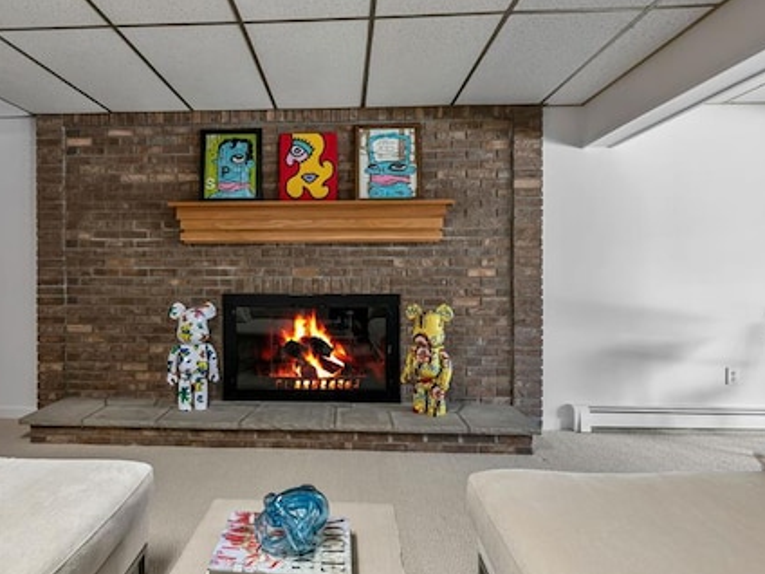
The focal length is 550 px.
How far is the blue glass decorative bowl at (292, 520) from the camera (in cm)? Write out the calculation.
Endpoints: (255, 521), (328, 520)
Real span ≈ 18.1 cm
Apparent span = √((328 − 255)² + (521 − 520)²) = 73 px
Depth = focal length × real span / apparent span = 550 × 18.1 / 73 = 136.4 cm
